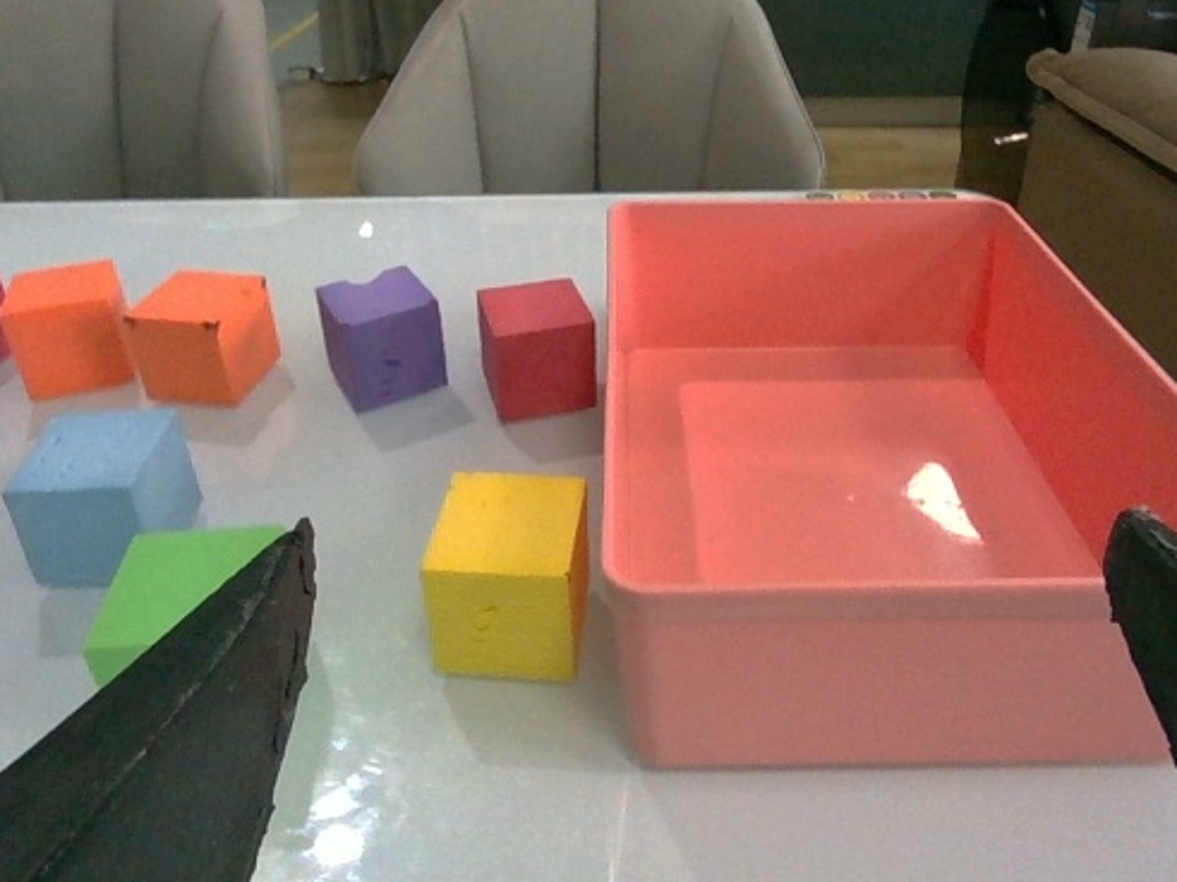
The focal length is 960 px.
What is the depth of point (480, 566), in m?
0.375
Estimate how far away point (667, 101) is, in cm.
103.5
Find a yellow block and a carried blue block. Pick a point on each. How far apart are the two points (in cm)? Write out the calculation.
Yellow block: pixel (504, 569), depth ~ 37.3 cm
Carried blue block: pixel (109, 475), depth ~ 43.1 cm
Offset in the image plane ~ 18.7 cm
Depth offset = 43.1 - 37.3 = 5.8 cm
Distance = sqrt(offset in the image plane**2 + depth offset**2) = sqrt(18.7**2 + 5.8**2) = 19.6 cm
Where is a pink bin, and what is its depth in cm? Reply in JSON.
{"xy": [888, 427], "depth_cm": 55.3}
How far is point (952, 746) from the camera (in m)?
0.355
